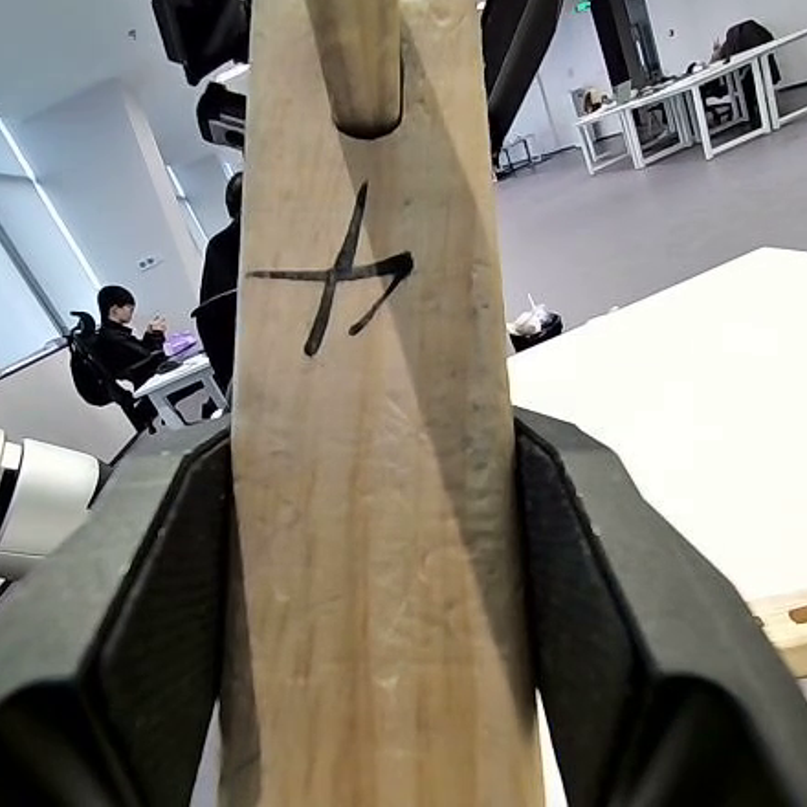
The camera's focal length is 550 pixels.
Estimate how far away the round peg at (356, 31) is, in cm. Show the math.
Real span ≈ 1.3 cm
Opposite edges: (313, 34), (401, 29)
Span in the image = √((401 − 313)² + (34 − 29)²) = 88 px
Distance from the camera = focal length × real span ÷ span in the image = 550 × 1.3 ÷ 88 = 8.1 cm
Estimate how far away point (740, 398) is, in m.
0.481
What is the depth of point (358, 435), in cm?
8.3
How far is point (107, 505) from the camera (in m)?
0.067
